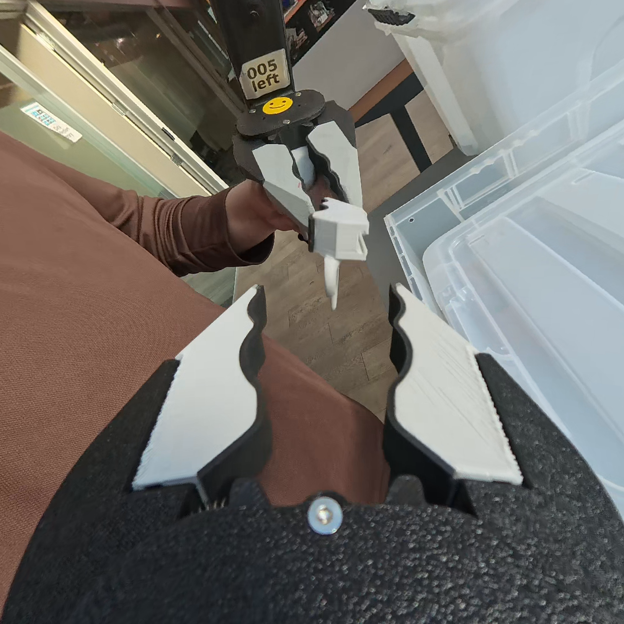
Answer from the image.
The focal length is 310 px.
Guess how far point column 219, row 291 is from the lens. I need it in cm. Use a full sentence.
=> The camera is separated from point column 219, row 291 by 321.4 cm.
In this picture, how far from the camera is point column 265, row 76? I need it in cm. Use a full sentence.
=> The camera sees point column 265, row 76 at a depth of 25.1 cm.
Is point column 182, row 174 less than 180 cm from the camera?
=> No
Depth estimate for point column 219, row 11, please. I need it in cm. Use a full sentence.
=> From where the picture was taken, point column 219, row 11 is about 20.3 cm away.
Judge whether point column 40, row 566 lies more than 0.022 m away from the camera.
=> Yes
